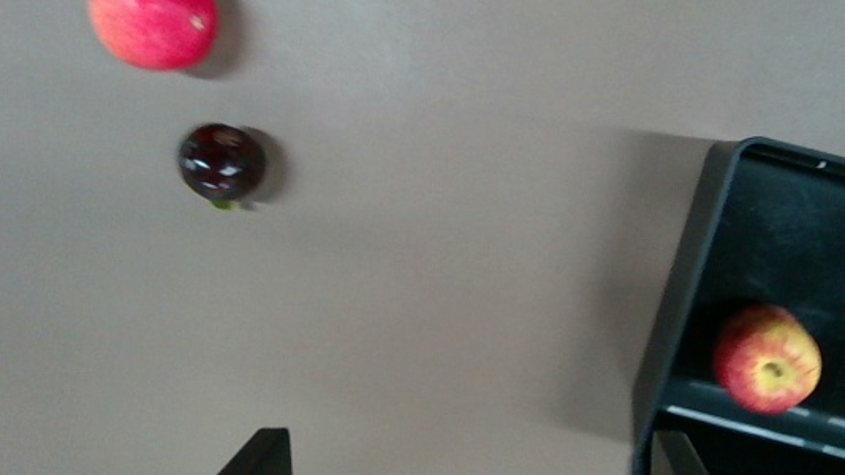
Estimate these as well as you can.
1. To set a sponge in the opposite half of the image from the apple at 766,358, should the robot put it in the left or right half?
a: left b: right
a
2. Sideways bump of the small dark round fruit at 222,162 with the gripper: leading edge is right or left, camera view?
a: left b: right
a
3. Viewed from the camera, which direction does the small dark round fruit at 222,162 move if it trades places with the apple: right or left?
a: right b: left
a
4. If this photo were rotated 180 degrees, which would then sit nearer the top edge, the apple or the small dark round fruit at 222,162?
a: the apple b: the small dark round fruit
a
